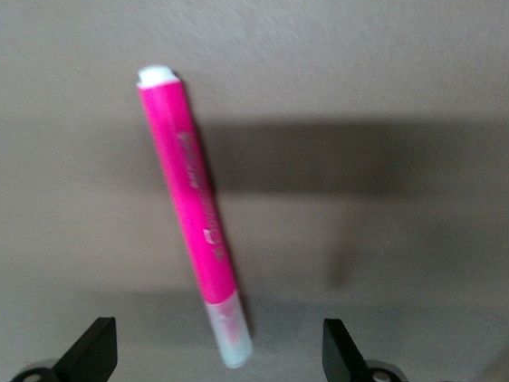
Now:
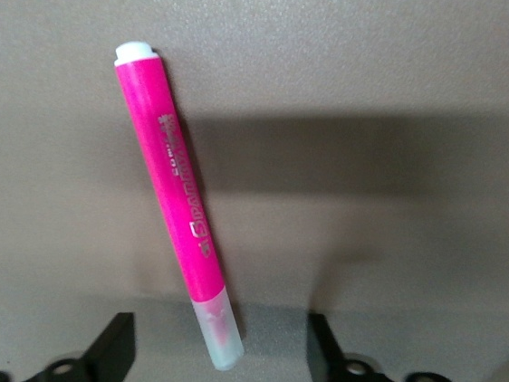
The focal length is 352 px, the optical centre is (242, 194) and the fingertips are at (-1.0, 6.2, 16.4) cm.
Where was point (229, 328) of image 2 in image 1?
[240, 328]
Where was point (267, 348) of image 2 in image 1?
[275, 348]
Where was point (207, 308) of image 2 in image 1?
[220, 309]
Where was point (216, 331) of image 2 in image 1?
[228, 331]
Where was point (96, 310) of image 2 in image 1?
[101, 306]
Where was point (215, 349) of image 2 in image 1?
[226, 348]
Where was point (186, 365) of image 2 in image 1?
[196, 362]
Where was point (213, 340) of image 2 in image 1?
[224, 340]
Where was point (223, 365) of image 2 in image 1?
[233, 363]
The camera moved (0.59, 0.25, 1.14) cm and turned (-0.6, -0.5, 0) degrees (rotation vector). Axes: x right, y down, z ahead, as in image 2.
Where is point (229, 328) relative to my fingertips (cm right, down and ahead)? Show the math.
In image 1: (240, 328)
Lens distortion: small
Corrected for the turn = (240, 328) rotated by (0.6, 0.5, 0) degrees = (243, 324)
Disparity in x = 243 − 229 = 14 px
Pixels from centre = 243 − 242 = 1 px
Depth = (focal length × move right − pixels from centre × move ahead) ÷ disparity = (352 × 0.59 − 1 × 1.14) ÷ 14 = (207.68 − 1.14) ÷ 14 = 206.54 ÷ 14 = 14.8 cm
Right of the camera = (x − centre x) × depth ÷ focal length = (229 − 242) × 14.8 ÷ 352 = -0.5 cm
Down from the camera = (y − centre y) × depth ÷ focal length = (328 − 194) × 14.8 ÷ 352 = 5.6 cm
From the fingertips = (right, down, depth) − fingertips = (-0.5, 5.6, 14.8) − (-1.0, 6.2, 16.4) = (0.5, -0.6, -1.6) cm
Between the fingers? yes
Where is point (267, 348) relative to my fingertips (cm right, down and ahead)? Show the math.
In image 1: (275, 348)
Lens distortion: small
Corrected for the turn = (275, 348) rotated by (0.6, 0.5, 0) degrees = (278, 344)
Disparity in x = 278 − 267 = 11 px
Pixels from centre = 278 − 242 = 36 px
Depth = (focal length × move right − pixels from centre × move ahead) ÷ disparity = (352 × 0.59 − 36 × 1.14) ÷ 11 = (207.68 − 41.04) ÷ 11 = 166.64 ÷ 11 = 15.1 cm
Right of the camera = (x − centre x) × depth ÷ focal length = (267 − 242) × 15.1 ÷ 352 = 1.1 cm
Down from the camera = (y − centre y) × depth ÷ focal length = (348 − 194) × 15.1 ÷ 352 = 6.6 cm
From the fingertips = (right, down, depth) − fingertips = (1.1, 6.6, 15.1) − (-1.0, 6.2, 16.4) = (2.1, 0.4, -1.3) cm
Between the fingers? maybe
